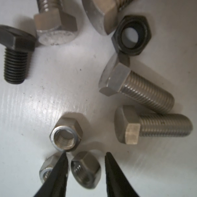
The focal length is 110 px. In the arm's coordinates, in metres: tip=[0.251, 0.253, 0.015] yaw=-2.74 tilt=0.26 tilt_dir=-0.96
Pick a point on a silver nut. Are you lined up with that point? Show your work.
Silver nut: at (86, 170)
Going straight down, the gripper lands at: (84, 160)
Offset right in the image ≈ 0.002 m
Offset up in the image ≈ -0.004 m
Image right, in the arm's axes = (cos(yaw), sin(yaw)) = (cos(-2.74), sin(-2.74)) = (-0.920, -0.391)
Image up, in the arm's axes = (-sin(yaw), cos(yaw)) = (0.391, -0.920)
Move = offset right × image right + offset up × image up = 0.002 × (-0.920, -0.391) + (-0.004) × (0.391, -0.920) = (-0.003, 0.003) m
Goal = tip + move = (0.251, 0.253) + (-0.003, 0.003) = (0.248, 0.256) m
Distance to move = √((-0.003)² + 0.003²) = 0.004 m
Lined up (within 0.02 m)? 0.004 < 0.02, so yes
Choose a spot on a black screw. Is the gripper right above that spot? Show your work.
Black screw: at (15, 53)
Going straight down, the gripper lands at: (84, 160)
Offset right in the image ≈ -0.045 m
Offset up in the image ≈ 0.081 m
Image right, in the arm's axes = (cos(yaw), sin(yaw)) = (cos(-2.74), sin(-2.74)) = (-0.920, -0.391)
Image up, in the arm's axes = (-sin(yaw), cos(yaw)) = (0.391, -0.920)
Move = offset right × image right + offset up × image up = -0.045 × (-0.920, -0.391) + 0.081 × (0.391, -0.920) = (0.073, -0.057) m
Goal = tip + move = (0.251, 0.253) + (0.073, -0.057) = (0.324, 0.196) m
Distance to move = √(0.073² + (-0.057)²) = 0.093 m
Lined up (within 0.02 m)? 0.093 ≥ 0.02, so no
